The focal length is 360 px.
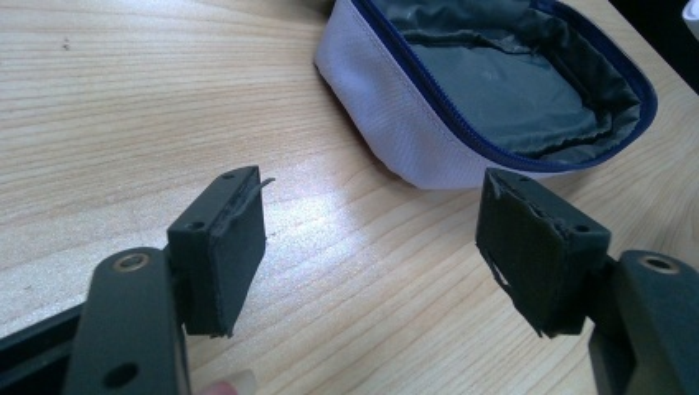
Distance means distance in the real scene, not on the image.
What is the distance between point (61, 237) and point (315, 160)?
90 millimetres

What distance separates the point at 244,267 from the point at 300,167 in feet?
0.23

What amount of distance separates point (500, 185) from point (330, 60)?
0.11m

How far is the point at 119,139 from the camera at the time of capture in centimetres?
12.3

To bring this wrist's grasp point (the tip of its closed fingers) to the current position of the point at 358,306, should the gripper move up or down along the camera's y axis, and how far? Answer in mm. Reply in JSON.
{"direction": "down", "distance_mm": 44}

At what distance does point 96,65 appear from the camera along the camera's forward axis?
0.436 feet

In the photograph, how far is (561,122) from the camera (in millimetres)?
236

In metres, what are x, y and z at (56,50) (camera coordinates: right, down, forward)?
(-0.107, -0.054, 0.129)

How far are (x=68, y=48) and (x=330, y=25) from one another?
0.348 ft

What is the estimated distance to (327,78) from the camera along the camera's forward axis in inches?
6.71

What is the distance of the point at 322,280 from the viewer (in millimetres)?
129

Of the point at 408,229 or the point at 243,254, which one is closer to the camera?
the point at 243,254

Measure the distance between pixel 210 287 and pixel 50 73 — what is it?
0.11 meters

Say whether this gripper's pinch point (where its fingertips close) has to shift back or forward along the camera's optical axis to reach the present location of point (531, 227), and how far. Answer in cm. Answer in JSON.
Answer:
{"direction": "back", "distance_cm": 2.8}

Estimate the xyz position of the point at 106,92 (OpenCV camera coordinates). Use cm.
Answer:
(-8.9, -3.8, 12.9)

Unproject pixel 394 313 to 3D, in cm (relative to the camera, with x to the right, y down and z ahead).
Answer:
(1.7, 4.4, 13.4)

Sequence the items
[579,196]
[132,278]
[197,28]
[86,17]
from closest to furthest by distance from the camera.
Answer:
[132,278]
[86,17]
[197,28]
[579,196]

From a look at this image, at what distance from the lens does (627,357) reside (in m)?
0.06

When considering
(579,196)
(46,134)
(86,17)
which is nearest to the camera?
(46,134)

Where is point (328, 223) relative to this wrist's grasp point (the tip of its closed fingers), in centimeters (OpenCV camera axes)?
(-1.3, 1.5, 3.4)

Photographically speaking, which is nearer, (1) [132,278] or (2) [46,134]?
(1) [132,278]

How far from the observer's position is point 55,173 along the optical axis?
0.11 meters

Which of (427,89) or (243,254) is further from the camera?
(427,89)

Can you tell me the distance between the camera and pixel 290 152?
0.493 feet

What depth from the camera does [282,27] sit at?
185 millimetres

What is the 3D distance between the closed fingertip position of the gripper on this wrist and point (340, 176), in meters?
0.05
